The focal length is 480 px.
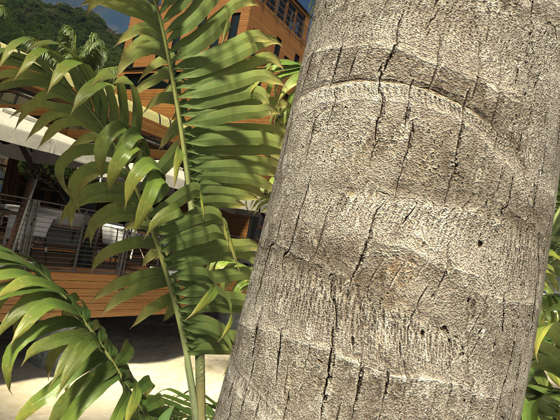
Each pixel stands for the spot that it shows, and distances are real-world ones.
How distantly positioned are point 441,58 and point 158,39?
6.12ft

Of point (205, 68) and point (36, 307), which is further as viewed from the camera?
point (205, 68)

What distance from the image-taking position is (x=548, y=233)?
23.8 inches

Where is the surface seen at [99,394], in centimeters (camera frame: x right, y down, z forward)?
(-68, 73, 183)

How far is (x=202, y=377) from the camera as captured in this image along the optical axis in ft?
6.85

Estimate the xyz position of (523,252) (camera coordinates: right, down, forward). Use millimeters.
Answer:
(282, 60, 561)

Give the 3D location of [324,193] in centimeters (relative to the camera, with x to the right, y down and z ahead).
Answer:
(5, -1, 59)

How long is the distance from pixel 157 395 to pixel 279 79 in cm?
161

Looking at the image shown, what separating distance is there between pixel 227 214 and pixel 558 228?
11.3 meters

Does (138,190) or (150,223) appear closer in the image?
(150,223)

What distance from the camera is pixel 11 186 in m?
16.3

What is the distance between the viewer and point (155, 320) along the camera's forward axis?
1358 centimetres

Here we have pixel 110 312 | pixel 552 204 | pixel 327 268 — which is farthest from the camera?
pixel 110 312

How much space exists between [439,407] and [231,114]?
65.7 inches

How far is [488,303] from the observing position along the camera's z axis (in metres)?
0.54

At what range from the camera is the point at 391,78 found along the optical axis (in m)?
0.58

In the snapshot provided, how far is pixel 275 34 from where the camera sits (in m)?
30.7

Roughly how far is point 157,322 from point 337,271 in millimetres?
13257

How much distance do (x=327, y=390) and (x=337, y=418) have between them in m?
0.03

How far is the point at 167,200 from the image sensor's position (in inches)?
76.2

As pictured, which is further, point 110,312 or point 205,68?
point 110,312

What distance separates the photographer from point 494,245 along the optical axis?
541mm

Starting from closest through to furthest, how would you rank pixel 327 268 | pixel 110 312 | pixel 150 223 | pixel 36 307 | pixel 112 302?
pixel 327 268 < pixel 150 223 < pixel 36 307 < pixel 112 302 < pixel 110 312
